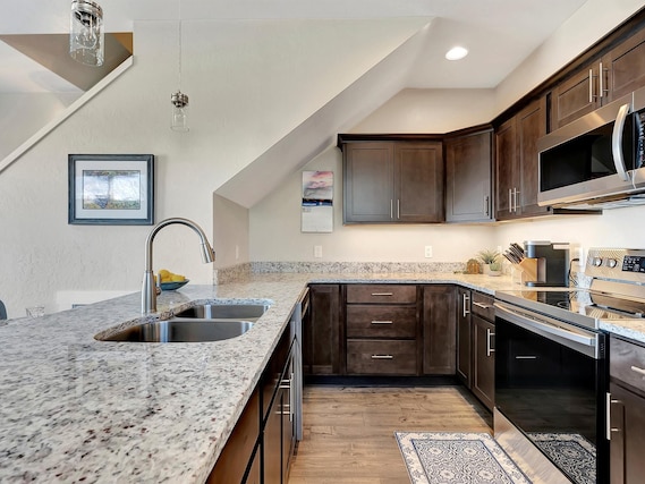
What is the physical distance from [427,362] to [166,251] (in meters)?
2.15

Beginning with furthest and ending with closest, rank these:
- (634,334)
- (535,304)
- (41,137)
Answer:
(41,137) → (535,304) → (634,334)

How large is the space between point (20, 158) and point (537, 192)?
339 cm

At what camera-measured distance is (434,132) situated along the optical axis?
3.37m

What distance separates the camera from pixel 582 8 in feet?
7.08

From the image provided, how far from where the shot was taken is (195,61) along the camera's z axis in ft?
7.94

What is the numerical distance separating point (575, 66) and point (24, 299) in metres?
3.65

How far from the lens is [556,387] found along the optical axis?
1543 mm

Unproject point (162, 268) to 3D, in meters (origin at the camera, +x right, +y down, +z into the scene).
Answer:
(-1.09, 0.18, 2.42)

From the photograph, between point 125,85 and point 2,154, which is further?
point 2,154

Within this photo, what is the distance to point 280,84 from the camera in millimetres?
2407

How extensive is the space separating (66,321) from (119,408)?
0.87m

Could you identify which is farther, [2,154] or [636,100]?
[2,154]

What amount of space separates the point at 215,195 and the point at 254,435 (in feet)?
6.16

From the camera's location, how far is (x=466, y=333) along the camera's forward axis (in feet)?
8.52

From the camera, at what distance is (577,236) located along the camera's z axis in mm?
2284

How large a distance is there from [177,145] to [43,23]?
1136 mm

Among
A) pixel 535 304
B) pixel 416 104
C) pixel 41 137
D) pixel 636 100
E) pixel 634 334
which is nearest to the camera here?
pixel 634 334

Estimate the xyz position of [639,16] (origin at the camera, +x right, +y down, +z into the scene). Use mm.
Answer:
(1326, -942, 1460)

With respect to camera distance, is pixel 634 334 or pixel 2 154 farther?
pixel 2 154

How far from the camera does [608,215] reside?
204cm

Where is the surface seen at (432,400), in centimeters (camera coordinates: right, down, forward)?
(81, 117, 259)

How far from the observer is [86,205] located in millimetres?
2396
